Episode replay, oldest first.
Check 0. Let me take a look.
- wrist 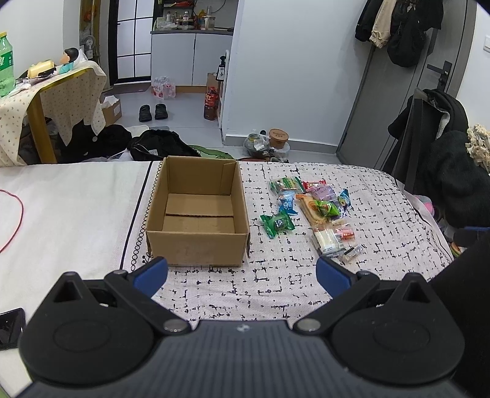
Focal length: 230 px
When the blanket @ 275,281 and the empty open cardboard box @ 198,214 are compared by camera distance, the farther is the empty open cardboard box.
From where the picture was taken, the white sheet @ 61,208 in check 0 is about 42.3 centimeters away.
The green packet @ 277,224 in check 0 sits 45.6 centimeters from the camera.
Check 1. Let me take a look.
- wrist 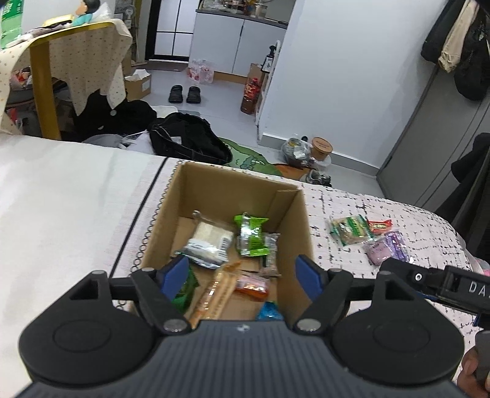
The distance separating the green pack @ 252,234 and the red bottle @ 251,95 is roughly 152.7 centimeters.
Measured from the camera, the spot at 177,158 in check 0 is 45.1 centimeters away.
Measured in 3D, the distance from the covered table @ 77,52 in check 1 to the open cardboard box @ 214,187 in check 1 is 96.2 centimeters.
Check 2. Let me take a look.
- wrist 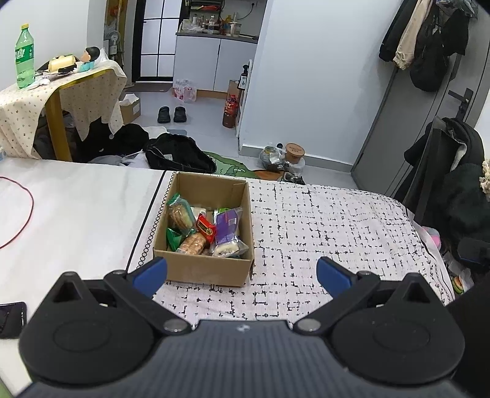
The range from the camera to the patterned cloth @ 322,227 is 54.6 centimeters.
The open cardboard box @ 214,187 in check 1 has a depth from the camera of 28.6 centimeters.
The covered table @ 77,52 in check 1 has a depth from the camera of 60.2 centimeters.
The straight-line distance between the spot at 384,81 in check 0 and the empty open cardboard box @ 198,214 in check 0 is 145.9 centimeters.
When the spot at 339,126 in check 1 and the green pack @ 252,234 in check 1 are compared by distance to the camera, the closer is the green pack @ 252,234 in check 1.
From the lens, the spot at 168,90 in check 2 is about 247.1 centimeters away.
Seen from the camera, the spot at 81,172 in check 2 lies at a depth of 53.8 centimeters.
